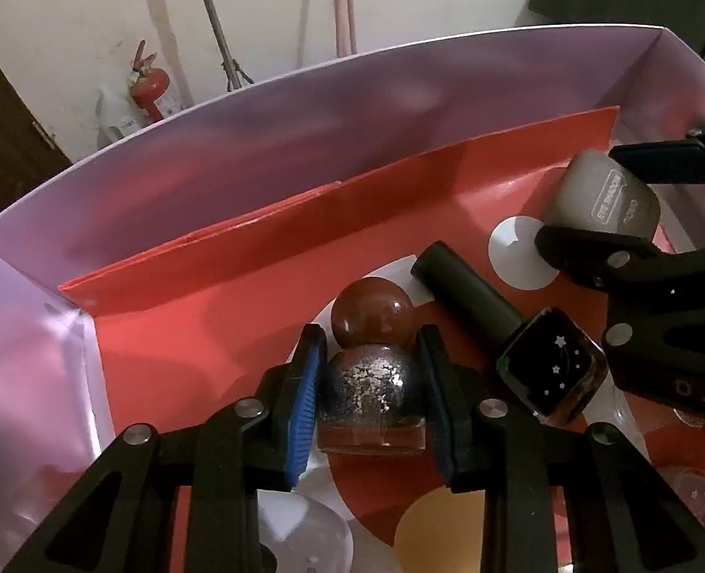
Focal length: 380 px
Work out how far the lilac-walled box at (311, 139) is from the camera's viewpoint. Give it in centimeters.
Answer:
11.1
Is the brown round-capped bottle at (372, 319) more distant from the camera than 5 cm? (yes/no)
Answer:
yes
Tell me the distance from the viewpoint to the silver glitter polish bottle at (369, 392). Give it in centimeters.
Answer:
9.6
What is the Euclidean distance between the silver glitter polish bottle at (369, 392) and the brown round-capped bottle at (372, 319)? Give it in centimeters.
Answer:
2.3
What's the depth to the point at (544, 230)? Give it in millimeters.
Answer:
125
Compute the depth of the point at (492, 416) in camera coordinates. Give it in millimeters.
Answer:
75
